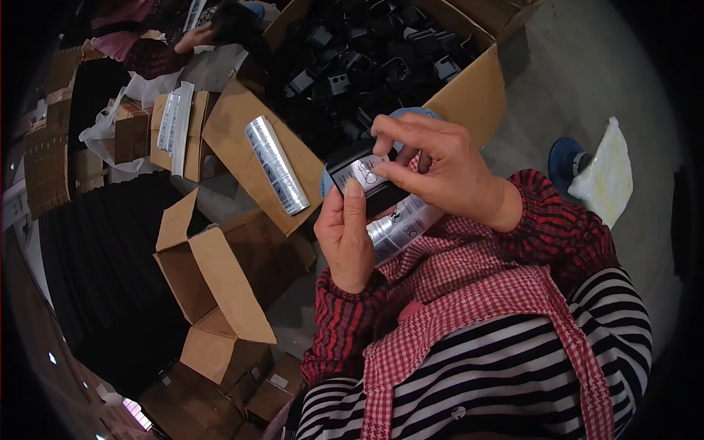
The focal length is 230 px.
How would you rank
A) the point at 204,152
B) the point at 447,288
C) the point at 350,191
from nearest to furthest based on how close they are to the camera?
the point at 350,191
the point at 447,288
the point at 204,152

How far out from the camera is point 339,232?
0.230 metres

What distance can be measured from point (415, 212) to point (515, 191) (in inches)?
6.77

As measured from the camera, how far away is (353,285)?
0.240m

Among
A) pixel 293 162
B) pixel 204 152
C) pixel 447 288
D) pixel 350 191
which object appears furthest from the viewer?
pixel 204 152

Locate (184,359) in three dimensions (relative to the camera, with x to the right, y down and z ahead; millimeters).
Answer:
(-547, 456, 508)

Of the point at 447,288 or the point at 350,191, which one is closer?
the point at 350,191

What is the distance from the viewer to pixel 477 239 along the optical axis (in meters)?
0.325

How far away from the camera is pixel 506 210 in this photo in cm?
17.6

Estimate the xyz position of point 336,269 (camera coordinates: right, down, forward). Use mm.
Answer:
(-10, 47, 233)

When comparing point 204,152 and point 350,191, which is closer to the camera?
point 350,191

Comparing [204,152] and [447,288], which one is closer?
[447,288]

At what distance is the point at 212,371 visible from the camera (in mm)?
449

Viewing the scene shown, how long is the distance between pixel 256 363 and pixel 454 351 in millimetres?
1494

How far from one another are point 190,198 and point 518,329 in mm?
720

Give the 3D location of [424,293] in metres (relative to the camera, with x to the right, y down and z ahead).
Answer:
(0.124, 0.110, 0.334)

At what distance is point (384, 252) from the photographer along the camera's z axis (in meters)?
0.377

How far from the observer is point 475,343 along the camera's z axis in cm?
17.8

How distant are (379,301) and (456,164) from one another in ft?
0.563

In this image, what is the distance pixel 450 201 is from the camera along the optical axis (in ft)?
0.585

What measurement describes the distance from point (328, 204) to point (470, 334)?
0.203 meters

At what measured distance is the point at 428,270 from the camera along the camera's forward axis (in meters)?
0.352

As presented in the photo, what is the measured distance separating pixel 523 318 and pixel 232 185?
1.173 metres
